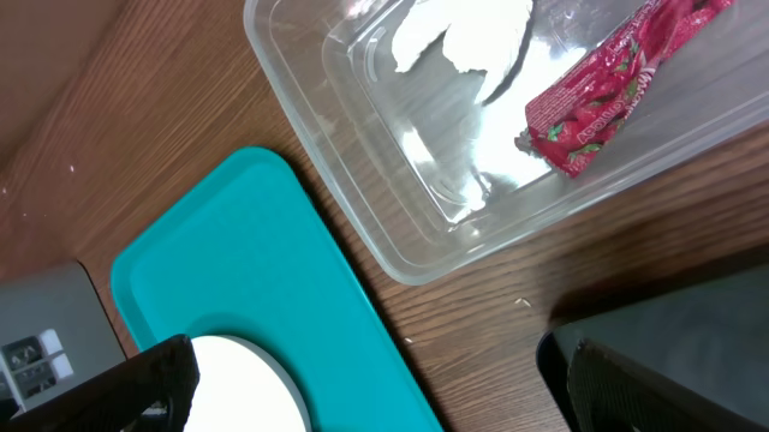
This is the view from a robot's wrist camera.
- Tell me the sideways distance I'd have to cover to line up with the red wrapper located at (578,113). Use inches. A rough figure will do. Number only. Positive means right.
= +4
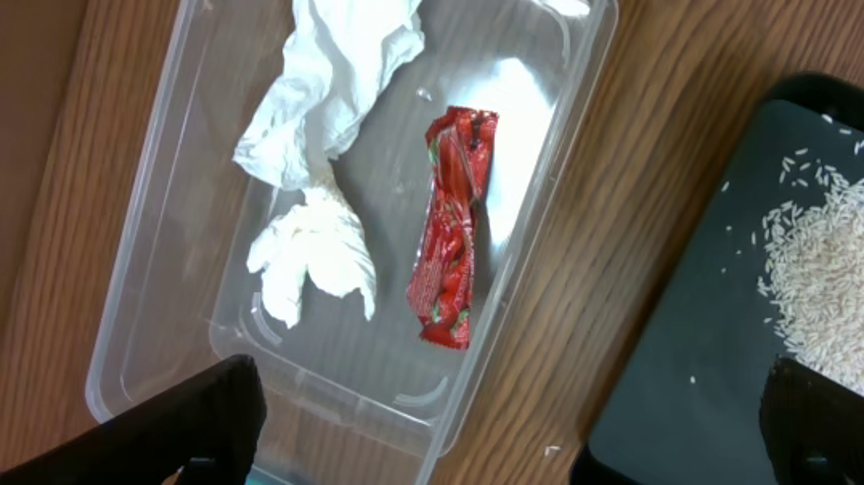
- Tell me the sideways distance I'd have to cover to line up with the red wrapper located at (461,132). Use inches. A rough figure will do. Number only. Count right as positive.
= -1
